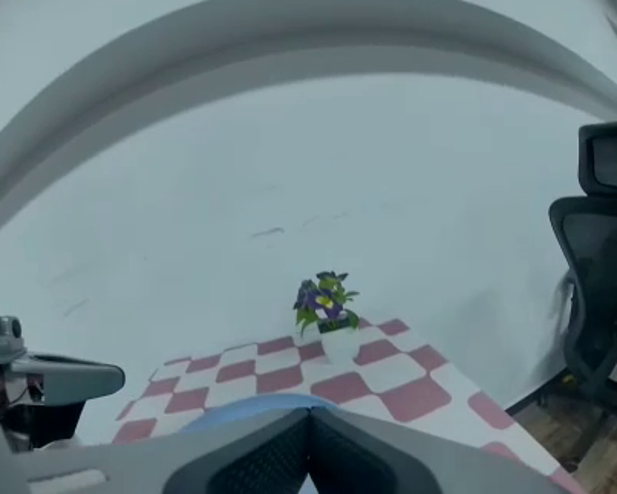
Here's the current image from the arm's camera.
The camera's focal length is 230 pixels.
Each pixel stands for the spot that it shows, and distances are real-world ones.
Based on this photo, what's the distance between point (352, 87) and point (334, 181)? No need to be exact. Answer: Approximately 25 centimeters
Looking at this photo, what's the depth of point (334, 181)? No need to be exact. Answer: Approximately 54 centimeters
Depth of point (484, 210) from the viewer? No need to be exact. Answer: Approximately 58 centimeters
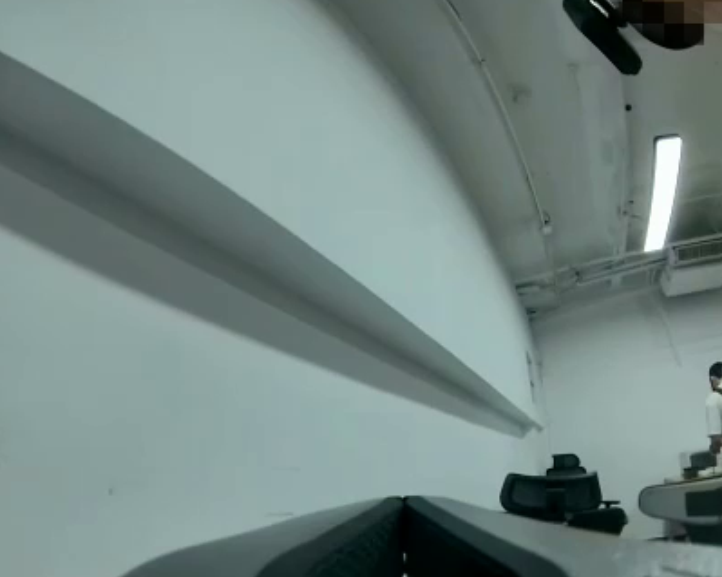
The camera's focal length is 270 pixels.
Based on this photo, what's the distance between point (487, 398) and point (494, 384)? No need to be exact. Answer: Approximately 23 centimeters
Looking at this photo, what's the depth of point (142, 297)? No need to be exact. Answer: Approximately 41 centimeters
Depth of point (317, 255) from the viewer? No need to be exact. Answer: Approximately 55 centimeters
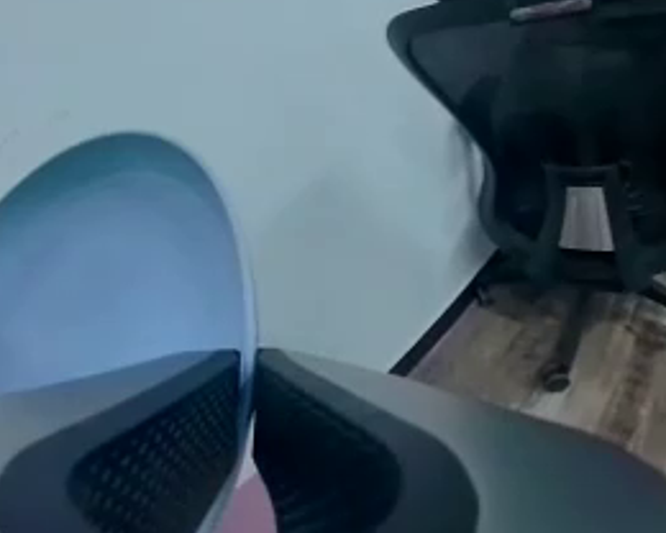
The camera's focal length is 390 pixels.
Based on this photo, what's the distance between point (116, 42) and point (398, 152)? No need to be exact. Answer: Approximately 64 centimeters
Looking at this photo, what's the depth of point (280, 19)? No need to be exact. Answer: Approximately 59 centimeters
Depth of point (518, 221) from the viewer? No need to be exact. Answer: Approximately 81 centimeters
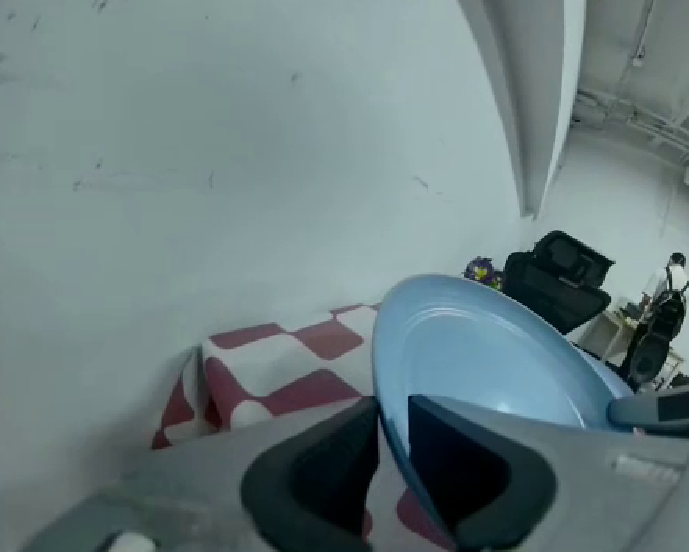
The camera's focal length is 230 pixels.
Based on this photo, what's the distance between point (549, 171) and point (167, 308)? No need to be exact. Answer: Approximately 173 centimeters
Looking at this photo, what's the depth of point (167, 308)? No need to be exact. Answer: Approximately 20 centimeters
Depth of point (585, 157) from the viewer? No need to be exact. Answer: Approximately 193 centimeters
